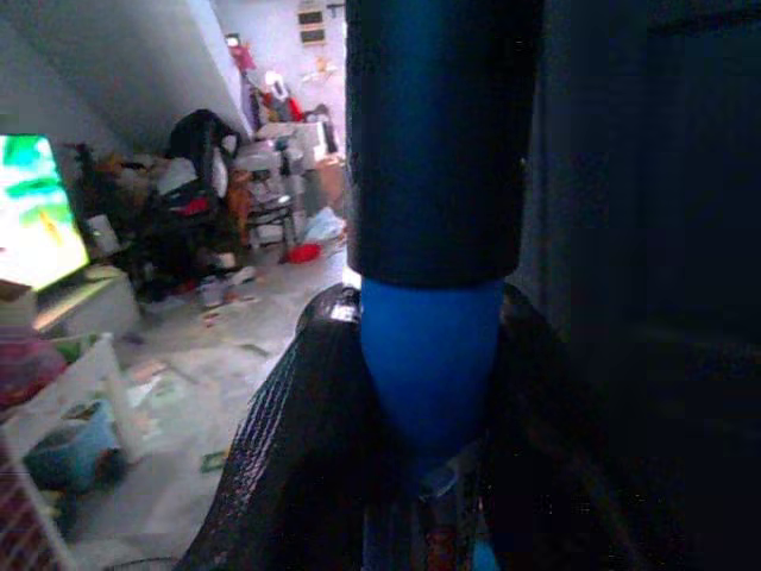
Looking at the blue handle, how wide is it? Give it in inches. Digits only.
=> 0.6
